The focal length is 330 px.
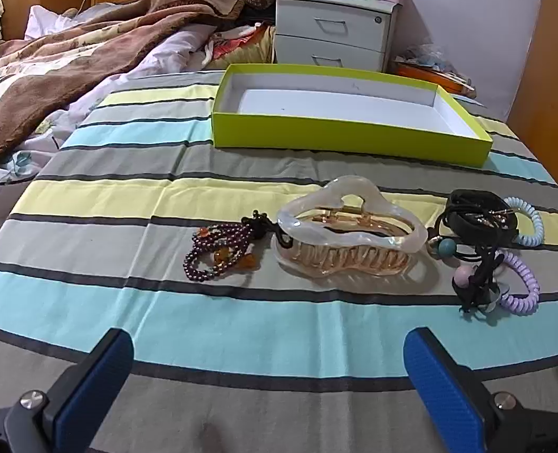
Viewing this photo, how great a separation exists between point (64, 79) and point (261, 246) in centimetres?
67.9

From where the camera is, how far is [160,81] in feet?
1.35

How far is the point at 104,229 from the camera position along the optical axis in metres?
0.21

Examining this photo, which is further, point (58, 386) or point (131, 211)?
point (131, 211)

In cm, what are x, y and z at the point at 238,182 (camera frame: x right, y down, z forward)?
(-3.1, -3.4, 24.7)

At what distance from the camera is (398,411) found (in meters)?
0.13

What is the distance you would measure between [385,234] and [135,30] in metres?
1.05

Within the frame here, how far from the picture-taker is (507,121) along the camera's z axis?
1198 mm

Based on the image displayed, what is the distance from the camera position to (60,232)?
203mm

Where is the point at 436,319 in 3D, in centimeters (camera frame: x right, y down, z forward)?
(9.4, 5.4, 17.1)

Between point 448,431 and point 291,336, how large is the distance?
101 mm

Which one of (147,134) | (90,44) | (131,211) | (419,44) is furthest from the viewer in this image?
(419,44)

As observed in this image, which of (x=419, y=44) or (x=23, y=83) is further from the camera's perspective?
(x=419, y=44)

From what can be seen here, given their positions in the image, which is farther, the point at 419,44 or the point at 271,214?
the point at 419,44

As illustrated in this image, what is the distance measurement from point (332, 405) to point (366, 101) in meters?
0.35

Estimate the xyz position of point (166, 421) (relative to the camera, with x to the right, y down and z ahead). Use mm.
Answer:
(-51, 90, 124)

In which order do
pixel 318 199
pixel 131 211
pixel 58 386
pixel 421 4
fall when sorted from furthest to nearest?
1. pixel 421 4
2. pixel 131 211
3. pixel 318 199
4. pixel 58 386

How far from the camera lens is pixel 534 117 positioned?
869mm

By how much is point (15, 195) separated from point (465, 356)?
59.4 centimetres

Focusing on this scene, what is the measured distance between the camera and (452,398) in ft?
0.24

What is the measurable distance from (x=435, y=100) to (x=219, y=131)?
0.30 meters

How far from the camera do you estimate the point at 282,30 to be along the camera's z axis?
0.98 meters

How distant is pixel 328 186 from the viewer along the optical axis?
7.48 inches
